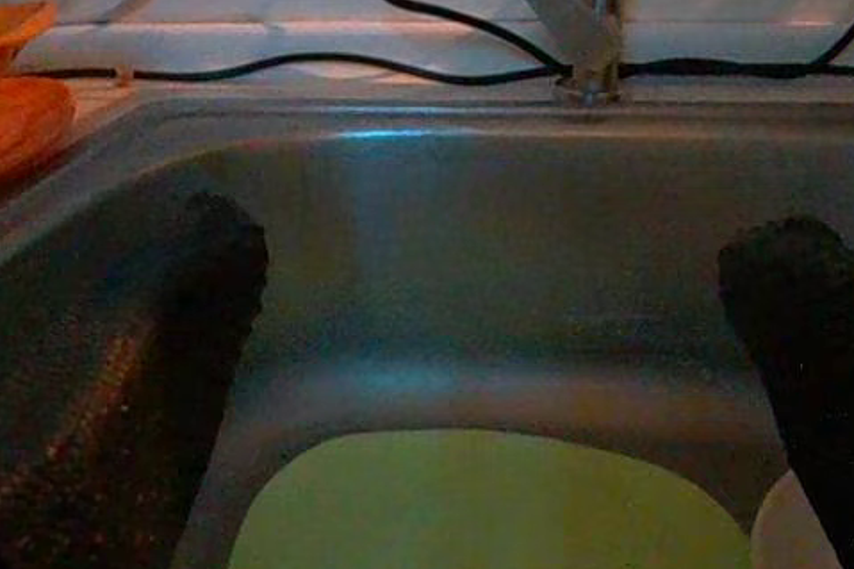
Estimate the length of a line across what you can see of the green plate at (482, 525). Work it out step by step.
Physical size ≈ 22.7 cm
Edge pixels: (243, 525), (735, 525)
Apparent size = 735 - 243 = 492 px
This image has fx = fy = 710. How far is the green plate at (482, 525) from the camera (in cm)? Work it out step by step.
Depth = focal length · physical size / apparent size = 710 · 22.7 / 492 = 32.8 cm
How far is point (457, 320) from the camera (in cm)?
40.6
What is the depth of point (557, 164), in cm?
38.2
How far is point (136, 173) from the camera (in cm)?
32.7
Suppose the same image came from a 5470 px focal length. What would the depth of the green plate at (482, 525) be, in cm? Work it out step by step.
Depth = focal length · physical size / apparent size = 5470 · 22.7 / 492 = 252.4 cm
